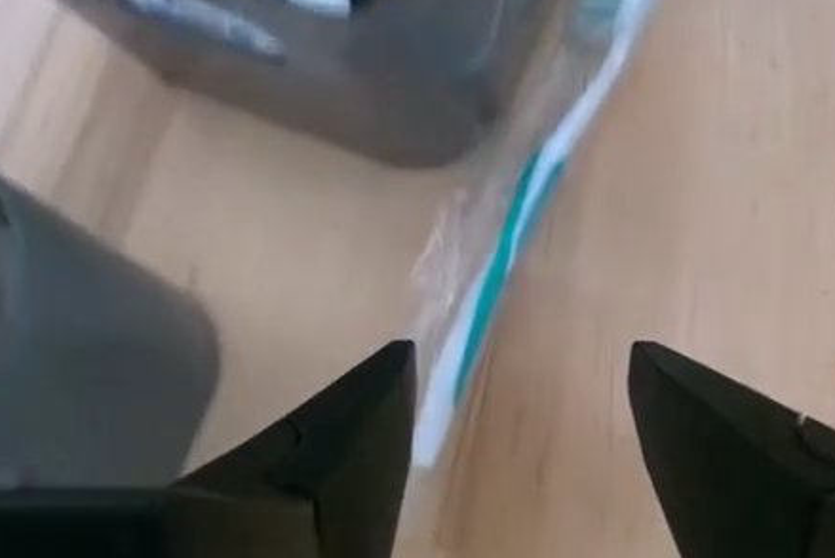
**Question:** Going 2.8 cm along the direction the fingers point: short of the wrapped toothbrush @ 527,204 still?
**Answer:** Yes

